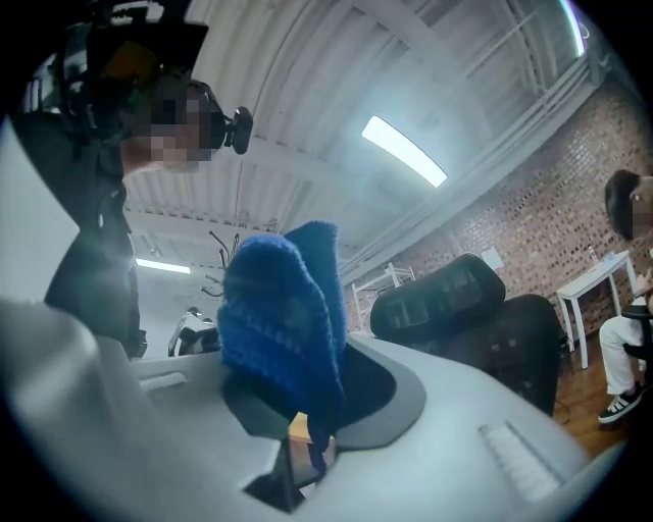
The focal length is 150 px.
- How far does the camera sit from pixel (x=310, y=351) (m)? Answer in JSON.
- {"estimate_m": 0.065}
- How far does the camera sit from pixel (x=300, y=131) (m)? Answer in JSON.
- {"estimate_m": 1.361}
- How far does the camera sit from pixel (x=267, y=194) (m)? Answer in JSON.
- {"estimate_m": 2.051}
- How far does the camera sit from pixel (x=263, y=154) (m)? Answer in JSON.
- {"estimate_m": 1.349}
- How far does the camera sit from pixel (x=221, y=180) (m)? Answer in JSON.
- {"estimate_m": 1.688}
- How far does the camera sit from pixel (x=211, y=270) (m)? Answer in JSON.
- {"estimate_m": 3.672}
